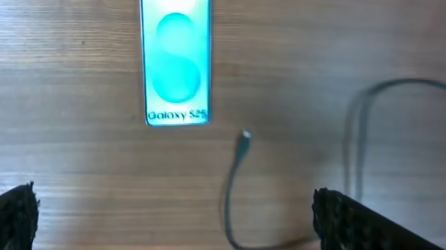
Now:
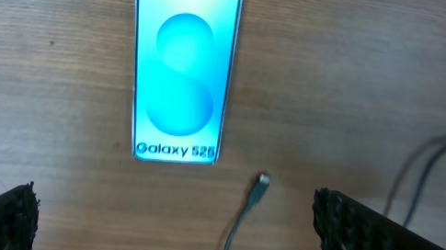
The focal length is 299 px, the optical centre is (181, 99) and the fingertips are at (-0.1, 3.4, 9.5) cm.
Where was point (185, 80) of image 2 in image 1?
[179, 61]
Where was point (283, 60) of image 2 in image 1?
[245, 40]
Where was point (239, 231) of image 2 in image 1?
[235, 185]
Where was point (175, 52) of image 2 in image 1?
[169, 41]
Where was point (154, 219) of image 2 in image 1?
[165, 179]
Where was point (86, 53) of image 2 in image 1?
[107, 48]
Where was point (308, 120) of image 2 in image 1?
[271, 83]
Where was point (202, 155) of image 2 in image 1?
[198, 117]
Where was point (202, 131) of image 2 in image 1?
[195, 98]
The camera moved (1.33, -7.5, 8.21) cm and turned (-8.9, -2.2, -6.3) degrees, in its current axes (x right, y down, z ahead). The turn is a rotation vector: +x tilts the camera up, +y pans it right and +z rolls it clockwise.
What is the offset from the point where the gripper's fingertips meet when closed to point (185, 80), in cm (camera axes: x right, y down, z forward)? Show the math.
Match in image 1: (179, 61)
Lens distortion: small
Corrected for the turn = (179, 61) rotated by (8.9, 2.2, 6.3) degrees = (198, 13)
Disparity in y = 13 - 80 = -67 px
Pixels from centre = 13 - 99 = -86 px
Depth = (focal length * move down - pixels from centre * move ahead) / disparity = (299 * (-7.5) - (-86) * 8.21) / (-67) = (-2242.5 - (-706.06)) / (-67) = -1536.44 / (-67) = 22.9 cm
Right of the camera = (x - centre x) * depth / focal length = (185 - 181) * 22.9 / 299 = 0.3 cm
Down from the camera = (y - centre y) * depth / focal length = (80 - 99) * 22.9 / 299 = -1.5 cm
Offset = (right, down, depth) - fingertips = (0.3, -1.5, 22.9) - (-0.1, 3.4, 9.5) = (0.4, -4.9, 13.4) cm
Between the fingers? no
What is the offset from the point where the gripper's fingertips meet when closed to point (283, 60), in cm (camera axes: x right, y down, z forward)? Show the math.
Match in image 1: (245, 40)
Lens distortion: small
Corrected for the turn = (245, 40) rotated by (8.9, 2.2, 6.3) degrees = (269, -2)
Disparity in y = -2 - 60 = -62 px
Pixels from centre = -2 - 99 = -101 px
Depth = (focal length * move down - pixels from centre * move ahead) / disparity = (299 * (-7.5) - (-101) * 8.21) / (-62) = (-2242.5 - (-829.21)) / (-62) = -1413.29 / (-62) = 22.8 cm
Right of the camera = (x - centre x) * depth / focal length = (283 - 181) * 22.8 / 299 = 7.8 cm
Down from the camera = (y - centre y) * depth / focal length = (60 - 99) * 22.8 / 299 = -3.0 cm
Offset = (right, down, depth) - fingertips = (7.8, -3.0, 22.8) - (-0.1, 3.4, 9.5) = (7.9, -6.4, 13.3) cm
Between the fingers? no
